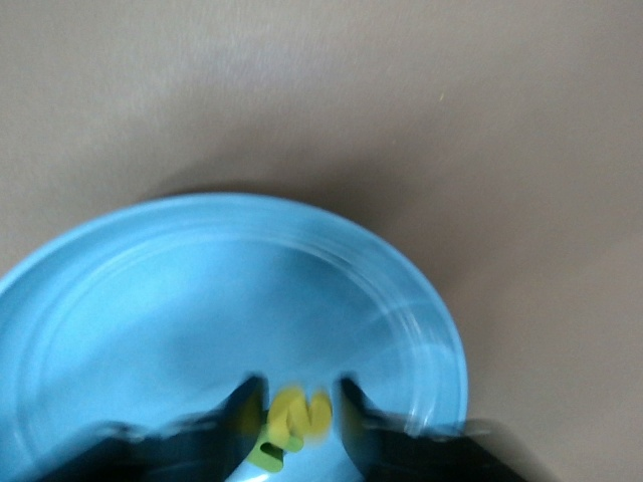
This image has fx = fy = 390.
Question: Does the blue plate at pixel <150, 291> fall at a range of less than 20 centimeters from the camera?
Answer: yep

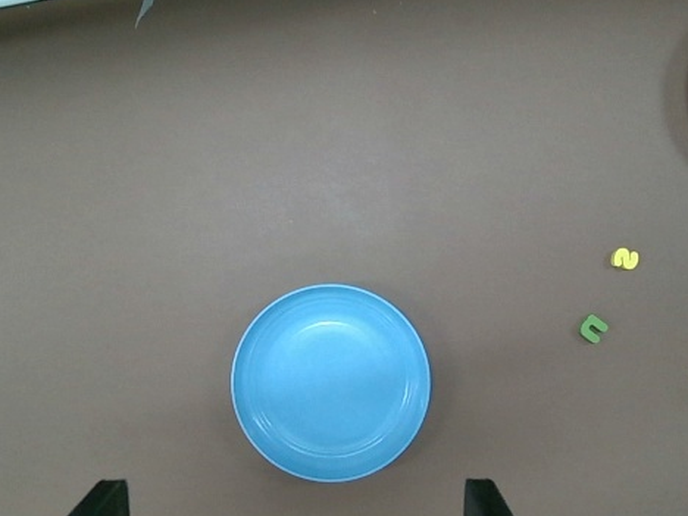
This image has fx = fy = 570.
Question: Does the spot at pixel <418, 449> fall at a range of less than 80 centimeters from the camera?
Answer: yep

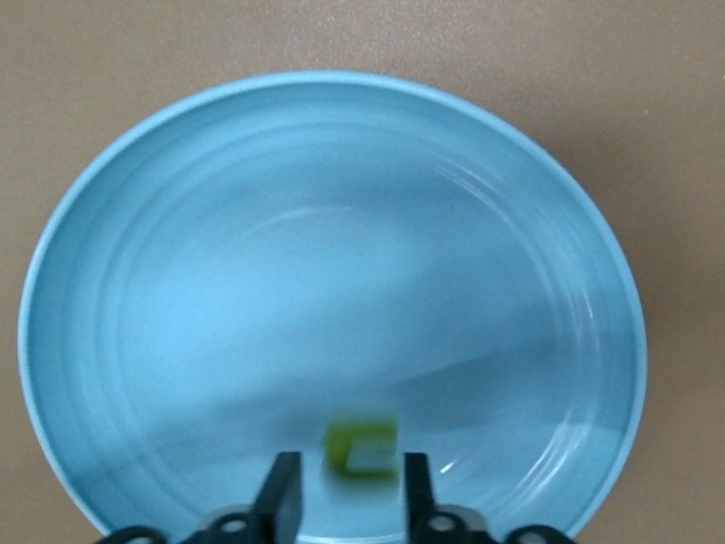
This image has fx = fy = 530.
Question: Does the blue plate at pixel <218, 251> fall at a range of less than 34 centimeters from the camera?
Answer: yep

